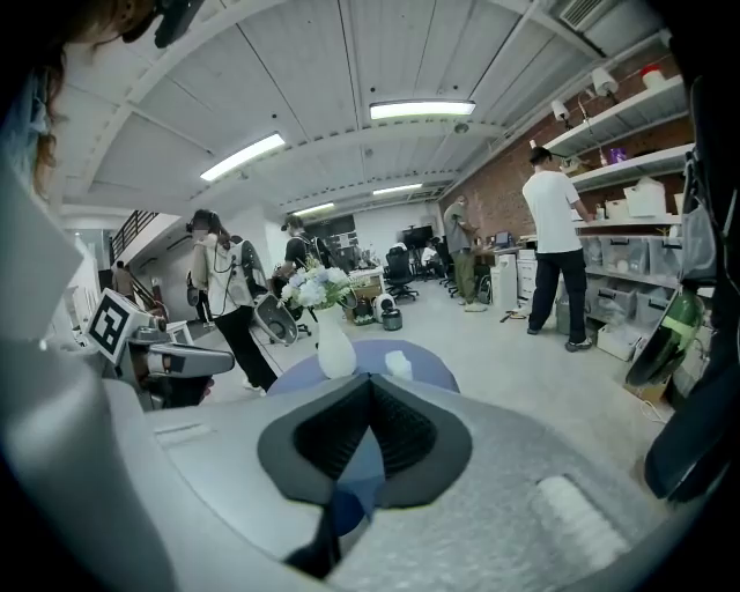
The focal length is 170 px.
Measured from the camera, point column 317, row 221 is 4.776 metres away.
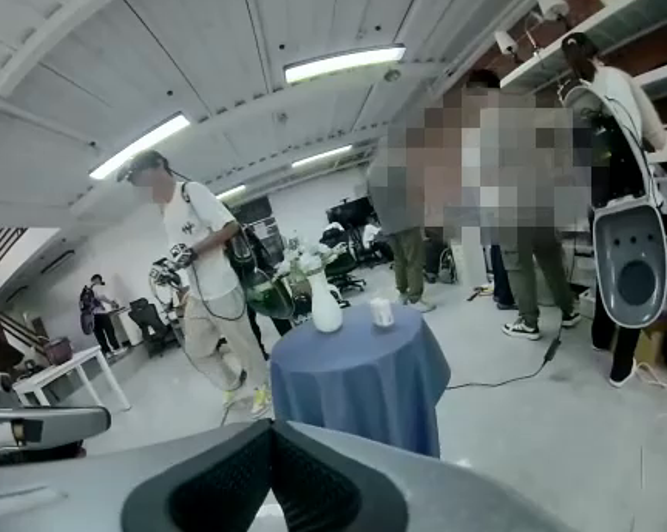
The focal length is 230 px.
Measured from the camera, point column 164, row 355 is 2.956 metres away.
